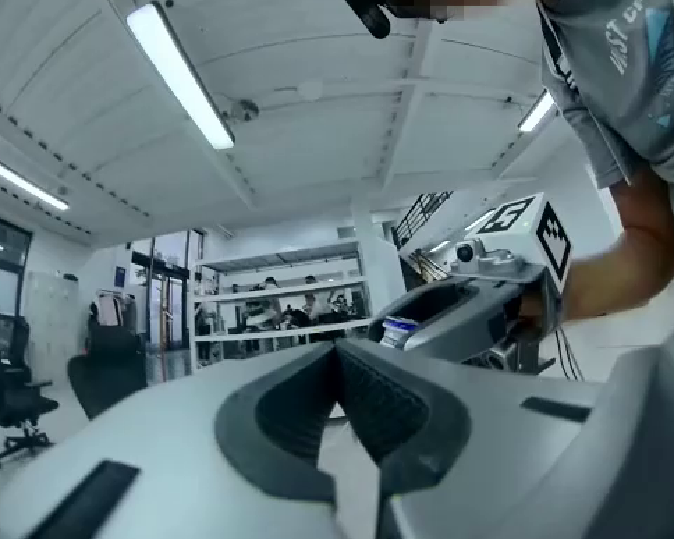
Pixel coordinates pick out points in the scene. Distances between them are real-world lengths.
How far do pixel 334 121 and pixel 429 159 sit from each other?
61.25 inches

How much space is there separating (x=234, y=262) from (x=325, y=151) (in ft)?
5.822

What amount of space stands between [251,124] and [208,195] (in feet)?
5.084

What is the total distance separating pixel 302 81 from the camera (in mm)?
1305

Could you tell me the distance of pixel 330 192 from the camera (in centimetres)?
307.4

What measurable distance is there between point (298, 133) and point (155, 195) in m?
2.433

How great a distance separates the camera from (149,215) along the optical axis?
290.1cm

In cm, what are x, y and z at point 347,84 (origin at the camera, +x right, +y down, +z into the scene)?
(9.4, -156.2, 137.0)

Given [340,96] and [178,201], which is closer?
[340,96]

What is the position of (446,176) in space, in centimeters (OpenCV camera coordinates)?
(180.7, -148.2, 298.8)

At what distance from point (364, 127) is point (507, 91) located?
165.1 centimetres

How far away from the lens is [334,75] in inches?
50.42

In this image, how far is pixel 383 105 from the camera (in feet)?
5.352

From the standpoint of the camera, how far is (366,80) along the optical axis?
4.397ft

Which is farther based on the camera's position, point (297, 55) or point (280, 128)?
point (280, 128)

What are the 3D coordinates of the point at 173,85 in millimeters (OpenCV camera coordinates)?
(-1062, -1127, 815)

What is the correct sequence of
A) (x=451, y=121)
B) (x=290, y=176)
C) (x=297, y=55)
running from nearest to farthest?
(x=297, y=55) < (x=451, y=121) < (x=290, y=176)

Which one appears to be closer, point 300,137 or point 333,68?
point 333,68

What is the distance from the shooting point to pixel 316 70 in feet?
3.981

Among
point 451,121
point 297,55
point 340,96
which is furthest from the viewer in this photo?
point 451,121

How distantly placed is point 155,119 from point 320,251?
229.4cm

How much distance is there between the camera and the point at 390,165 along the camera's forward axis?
2500 millimetres

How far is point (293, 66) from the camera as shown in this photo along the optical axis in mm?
1148
